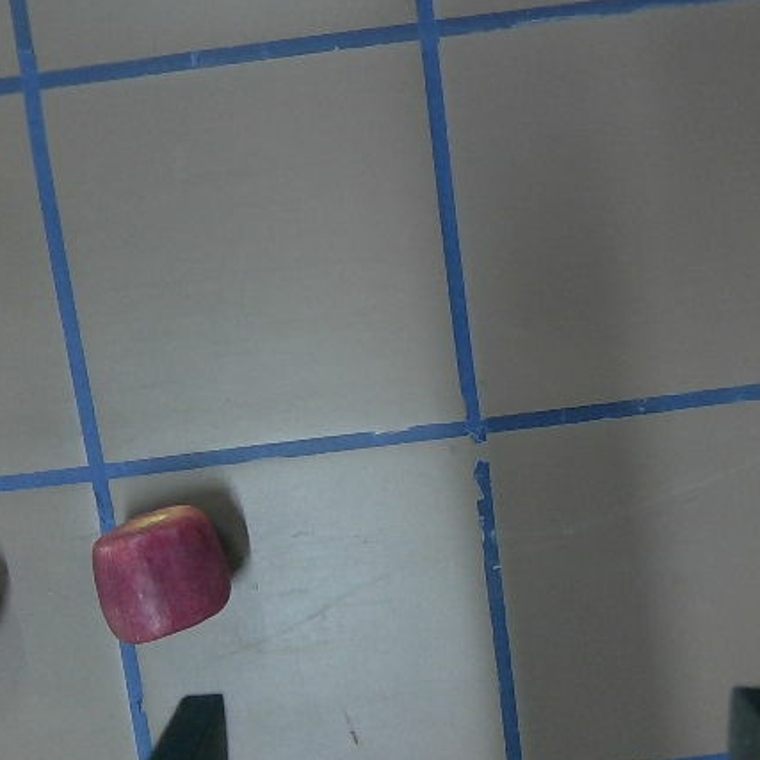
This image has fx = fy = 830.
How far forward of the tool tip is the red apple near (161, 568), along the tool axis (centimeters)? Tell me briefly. Roughly 29.3 centimetres ahead of the tips.
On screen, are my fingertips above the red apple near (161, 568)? No.
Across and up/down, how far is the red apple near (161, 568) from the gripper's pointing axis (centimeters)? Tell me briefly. Shift 15.3 centimetres left and 6.3 centimetres down.
